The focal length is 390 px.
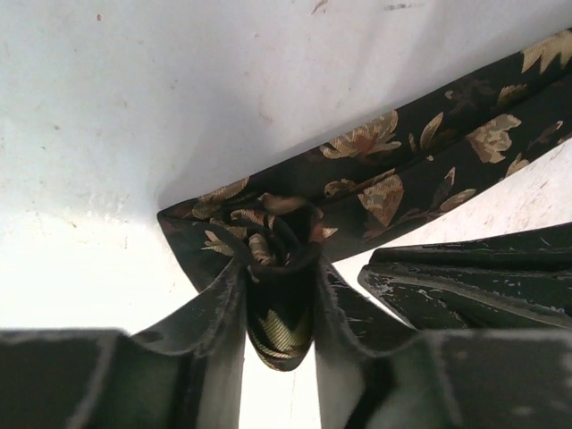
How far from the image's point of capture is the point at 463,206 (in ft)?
0.691

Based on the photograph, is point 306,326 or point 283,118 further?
point 283,118

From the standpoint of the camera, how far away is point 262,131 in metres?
0.150

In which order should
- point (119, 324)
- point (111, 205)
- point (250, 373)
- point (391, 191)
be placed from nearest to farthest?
point (119, 324) → point (111, 205) → point (391, 191) → point (250, 373)

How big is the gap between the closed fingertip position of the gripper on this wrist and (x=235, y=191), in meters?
0.034

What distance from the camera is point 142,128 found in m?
0.134

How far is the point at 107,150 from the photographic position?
0.134 m

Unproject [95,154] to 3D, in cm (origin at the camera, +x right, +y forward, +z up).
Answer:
(-6.6, 13.3, 2.1)

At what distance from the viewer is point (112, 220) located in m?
0.146

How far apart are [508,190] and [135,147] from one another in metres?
0.198

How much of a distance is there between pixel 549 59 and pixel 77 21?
0.629 feet

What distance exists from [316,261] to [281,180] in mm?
47

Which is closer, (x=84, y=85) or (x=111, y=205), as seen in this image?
(x=84, y=85)

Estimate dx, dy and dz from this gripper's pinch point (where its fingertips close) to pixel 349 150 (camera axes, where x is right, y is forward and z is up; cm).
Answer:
(2.9, 1.2, 4.5)

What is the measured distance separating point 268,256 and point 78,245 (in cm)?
7.5

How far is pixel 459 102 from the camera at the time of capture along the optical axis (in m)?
0.168

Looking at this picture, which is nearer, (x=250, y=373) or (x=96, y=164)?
(x=96, y=164)

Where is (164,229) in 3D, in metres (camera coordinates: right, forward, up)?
(-0.048, 0.151, -0.006)

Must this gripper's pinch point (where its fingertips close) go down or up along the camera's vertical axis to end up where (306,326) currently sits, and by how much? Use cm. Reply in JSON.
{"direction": "down", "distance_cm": 1.8}

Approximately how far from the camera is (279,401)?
23.7 centimetres

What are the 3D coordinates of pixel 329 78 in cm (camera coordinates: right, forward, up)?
(1.7, 14.9, 5.3)

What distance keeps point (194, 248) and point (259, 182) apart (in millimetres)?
37

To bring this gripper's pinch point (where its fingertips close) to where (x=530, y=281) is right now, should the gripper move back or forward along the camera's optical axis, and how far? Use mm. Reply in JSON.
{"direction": "back", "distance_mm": 41}

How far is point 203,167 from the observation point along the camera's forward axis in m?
0.149

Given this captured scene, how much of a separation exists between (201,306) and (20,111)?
0.085 meters

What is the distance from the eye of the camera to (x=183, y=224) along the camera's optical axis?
0.148 m

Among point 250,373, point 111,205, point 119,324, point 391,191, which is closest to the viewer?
point 119,324
